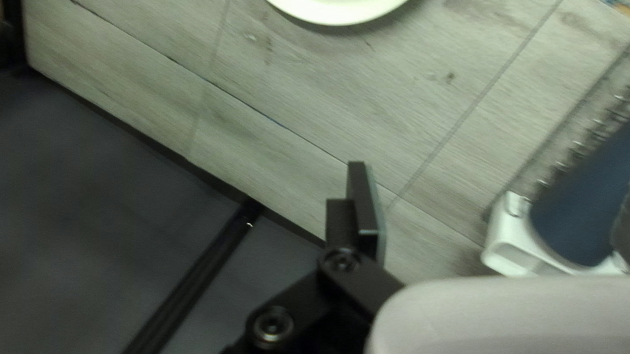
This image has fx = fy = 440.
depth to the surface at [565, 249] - 0.427 metres
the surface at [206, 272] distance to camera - 0.684 metres
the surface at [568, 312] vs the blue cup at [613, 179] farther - the blue cup at [613, 179]
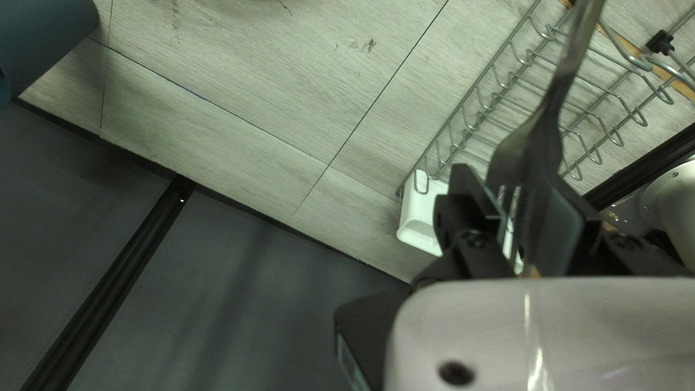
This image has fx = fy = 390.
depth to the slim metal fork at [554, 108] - 0.120 metres
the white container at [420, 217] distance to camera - 0.448 metres
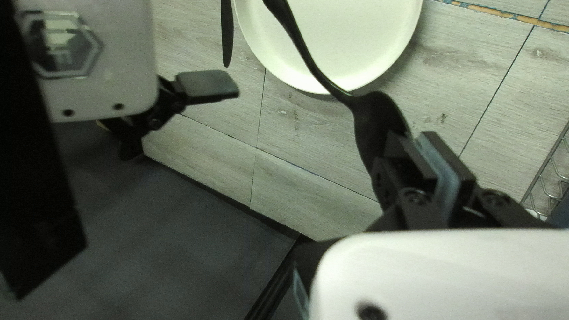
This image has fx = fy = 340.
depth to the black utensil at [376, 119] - 0.161 metres
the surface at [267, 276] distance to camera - 0.719 metres
